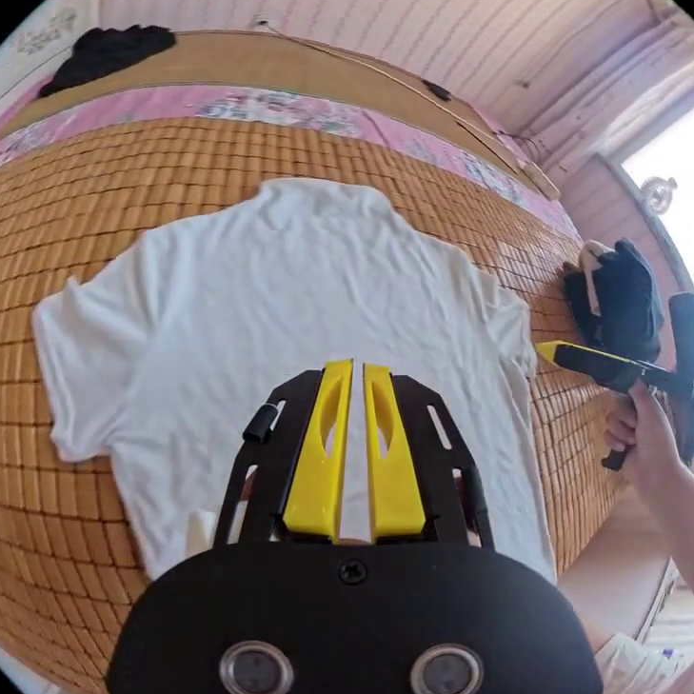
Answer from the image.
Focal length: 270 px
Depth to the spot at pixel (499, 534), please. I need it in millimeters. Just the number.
217

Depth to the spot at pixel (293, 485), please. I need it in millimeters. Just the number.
67

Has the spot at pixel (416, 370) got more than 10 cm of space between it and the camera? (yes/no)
Yes.

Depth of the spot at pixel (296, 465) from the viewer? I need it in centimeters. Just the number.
7.4

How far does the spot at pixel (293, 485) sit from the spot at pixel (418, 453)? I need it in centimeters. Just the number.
3.8

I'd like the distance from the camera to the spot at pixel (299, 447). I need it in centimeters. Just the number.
7.8

